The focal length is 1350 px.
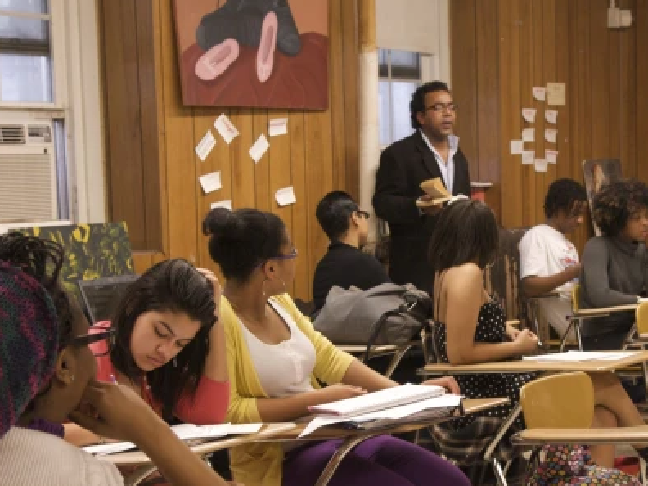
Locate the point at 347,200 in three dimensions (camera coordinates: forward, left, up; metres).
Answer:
(6.50, -0.12, 0.20)

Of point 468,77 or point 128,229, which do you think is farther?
point 468,77

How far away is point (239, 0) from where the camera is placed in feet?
21.8

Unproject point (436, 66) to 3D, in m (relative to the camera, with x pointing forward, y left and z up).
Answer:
(8.39, -0.70, 1.10)

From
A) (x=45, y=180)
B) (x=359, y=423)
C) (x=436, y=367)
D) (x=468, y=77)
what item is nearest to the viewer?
(x=359, y=423)

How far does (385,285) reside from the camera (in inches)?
207

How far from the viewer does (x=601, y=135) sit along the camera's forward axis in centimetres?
928

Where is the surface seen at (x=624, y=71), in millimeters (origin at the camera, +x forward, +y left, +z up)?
(9458, -2124, 1218)

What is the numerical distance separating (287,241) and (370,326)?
132cm

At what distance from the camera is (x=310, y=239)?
23.2ft

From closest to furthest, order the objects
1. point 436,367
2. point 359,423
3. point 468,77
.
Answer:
1. point 359,423
2. point 436,367
3. point 468,77

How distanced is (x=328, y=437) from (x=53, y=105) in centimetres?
348

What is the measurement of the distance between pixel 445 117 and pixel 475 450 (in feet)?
9.42

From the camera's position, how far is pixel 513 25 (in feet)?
27.5

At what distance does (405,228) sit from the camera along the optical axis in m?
7.12

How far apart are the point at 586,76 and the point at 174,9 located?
373 cm

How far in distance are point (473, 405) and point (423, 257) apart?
3.30 m

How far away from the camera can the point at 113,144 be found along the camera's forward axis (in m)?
6.52

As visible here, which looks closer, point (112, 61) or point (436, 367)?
point (436, 367)

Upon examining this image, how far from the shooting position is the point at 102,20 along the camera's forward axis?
6.50 meters

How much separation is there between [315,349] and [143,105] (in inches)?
104

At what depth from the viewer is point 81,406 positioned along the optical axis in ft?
6.91

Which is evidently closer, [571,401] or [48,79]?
[571,401]
